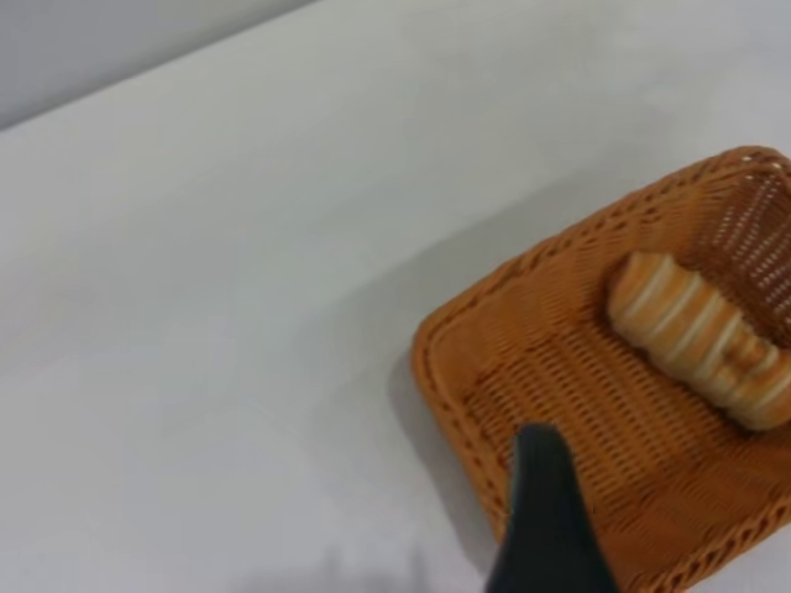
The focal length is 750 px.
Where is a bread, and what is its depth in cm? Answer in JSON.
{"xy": [665, 309], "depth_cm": 49.6}
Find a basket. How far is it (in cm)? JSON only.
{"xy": [685, 488], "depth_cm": 49.5}
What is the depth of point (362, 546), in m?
0.489
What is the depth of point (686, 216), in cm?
51.8
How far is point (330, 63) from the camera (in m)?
0.612
